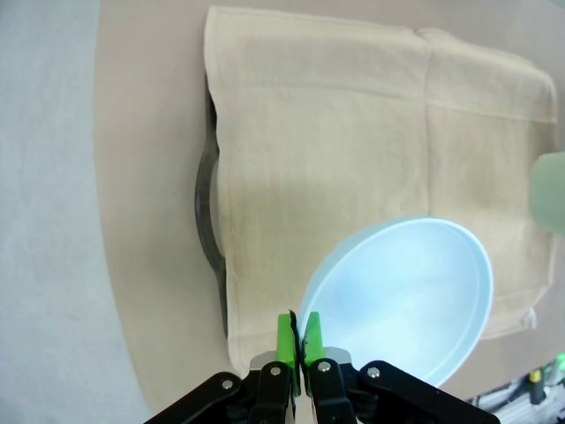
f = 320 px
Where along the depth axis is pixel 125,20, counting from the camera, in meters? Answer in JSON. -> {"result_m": 0.231}
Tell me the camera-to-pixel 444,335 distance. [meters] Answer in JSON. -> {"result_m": 0.169}
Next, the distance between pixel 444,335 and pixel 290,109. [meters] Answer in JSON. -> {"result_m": 0.213}
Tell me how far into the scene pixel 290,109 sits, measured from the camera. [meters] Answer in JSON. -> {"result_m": 0.268}
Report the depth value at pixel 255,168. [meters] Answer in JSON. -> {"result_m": 0.271}
